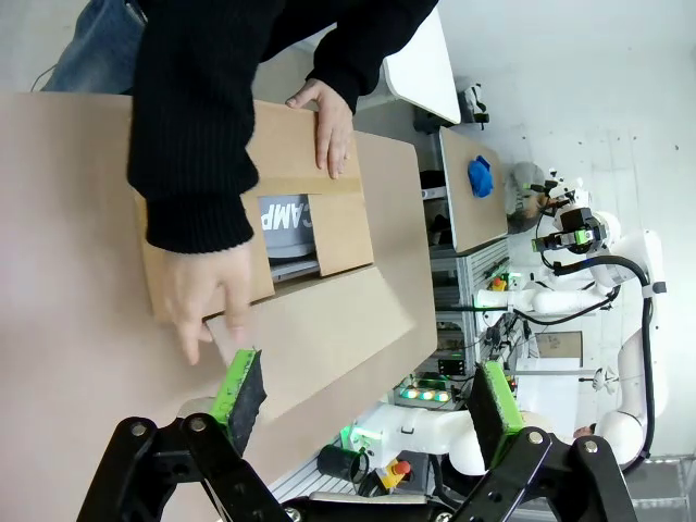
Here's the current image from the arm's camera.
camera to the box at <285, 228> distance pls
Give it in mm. I'd estimate 526 mm.
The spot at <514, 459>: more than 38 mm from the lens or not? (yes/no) yes
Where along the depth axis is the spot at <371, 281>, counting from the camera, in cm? Its depth is about 65 cm.
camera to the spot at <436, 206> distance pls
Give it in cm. Its depth is about 266 cm.
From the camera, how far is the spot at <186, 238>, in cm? It's roughly 31 cm from the lens.
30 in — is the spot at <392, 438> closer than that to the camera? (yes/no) no
